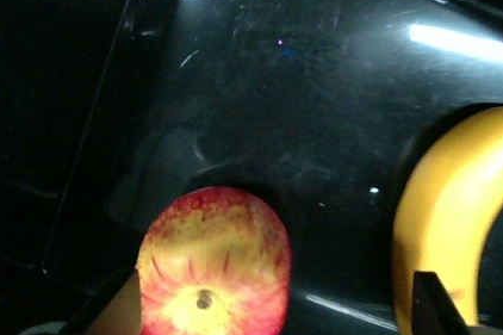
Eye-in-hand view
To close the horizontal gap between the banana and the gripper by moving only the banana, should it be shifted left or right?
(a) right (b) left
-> (b)
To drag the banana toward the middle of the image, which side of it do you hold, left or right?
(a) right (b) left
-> (b)
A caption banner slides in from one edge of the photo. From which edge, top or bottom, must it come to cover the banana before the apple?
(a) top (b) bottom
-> (a)
